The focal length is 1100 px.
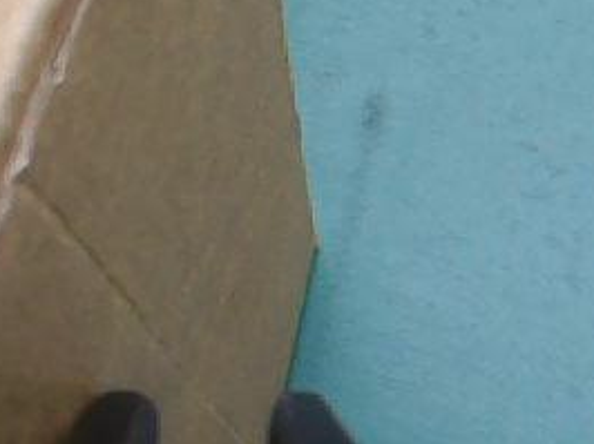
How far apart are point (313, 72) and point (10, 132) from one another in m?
0.212

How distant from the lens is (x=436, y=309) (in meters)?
0.274

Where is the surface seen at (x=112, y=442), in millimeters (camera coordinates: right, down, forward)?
(-17, 21, 103)

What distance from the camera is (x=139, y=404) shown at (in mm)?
113

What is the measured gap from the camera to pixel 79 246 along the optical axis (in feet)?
0.335

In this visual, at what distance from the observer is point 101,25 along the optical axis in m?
0.095

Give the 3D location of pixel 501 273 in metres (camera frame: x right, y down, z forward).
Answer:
(0.049, 0.012, 0.275)

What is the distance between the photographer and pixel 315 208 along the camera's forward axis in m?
0.282

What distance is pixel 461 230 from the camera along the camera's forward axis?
278mm

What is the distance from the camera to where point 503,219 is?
278 millimetres

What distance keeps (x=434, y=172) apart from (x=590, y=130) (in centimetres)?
3.9

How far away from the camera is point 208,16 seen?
12.9 centimetres

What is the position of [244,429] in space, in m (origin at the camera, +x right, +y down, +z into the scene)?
(-0.011, 0.042, 0.224)

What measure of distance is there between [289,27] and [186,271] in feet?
0.523

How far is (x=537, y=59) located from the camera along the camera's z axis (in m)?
0.287

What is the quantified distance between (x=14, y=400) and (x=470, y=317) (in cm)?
19.1

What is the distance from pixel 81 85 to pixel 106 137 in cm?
1.0
